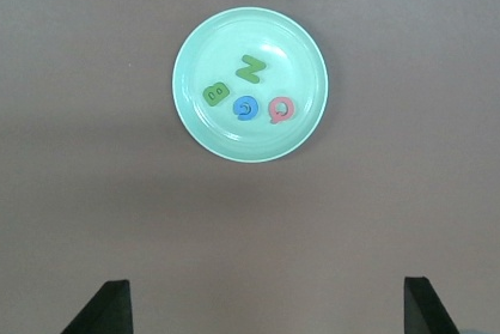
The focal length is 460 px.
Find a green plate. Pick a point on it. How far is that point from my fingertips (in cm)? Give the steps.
Where the fingertips would meet: pixel (267, 286), depth ≈ 16.4 cm
Green plate: pixel (249, 71), depth ≈ 60.9 cm
Forward = object depth − fingertip depth = 60.9 − 16.4 = 44.5 cm
Right of the fingertips ≈ -5.3 cm
Down from the fingertips ≈ -12.1 cm
Distance = √(forward² + right² + down²) = √(44.5² + (-5.3)² + (-12.1)²) = 46.4 cm
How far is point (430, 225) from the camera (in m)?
0.640
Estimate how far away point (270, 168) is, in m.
0.631
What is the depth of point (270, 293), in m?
0.658
